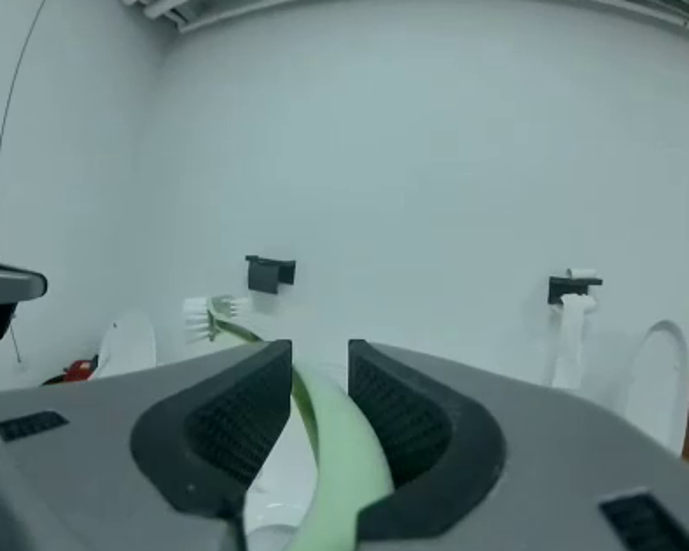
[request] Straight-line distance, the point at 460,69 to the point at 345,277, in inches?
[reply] Roughly 38.9 inches
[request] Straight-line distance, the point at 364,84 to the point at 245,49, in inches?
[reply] Roughly 29.7 inches
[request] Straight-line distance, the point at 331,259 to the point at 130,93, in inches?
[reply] Roughly 61.8 inches
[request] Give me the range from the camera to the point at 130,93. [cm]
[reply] Roughly 103.2 centimeters
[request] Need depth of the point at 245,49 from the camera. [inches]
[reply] Roughly 40.6 inches
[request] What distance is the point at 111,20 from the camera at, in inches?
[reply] Roughly 27.9 inches
